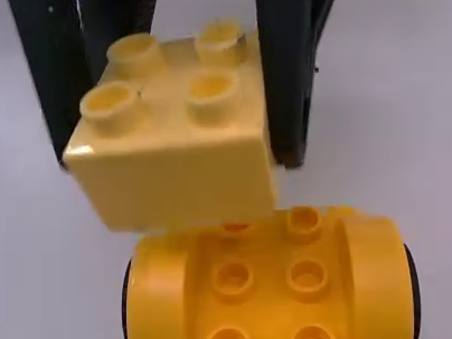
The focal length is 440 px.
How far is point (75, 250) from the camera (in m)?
0.14
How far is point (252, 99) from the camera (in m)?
0.07
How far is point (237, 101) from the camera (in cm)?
7.2
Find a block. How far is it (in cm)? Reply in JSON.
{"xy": [168, 151], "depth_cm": 7.1}
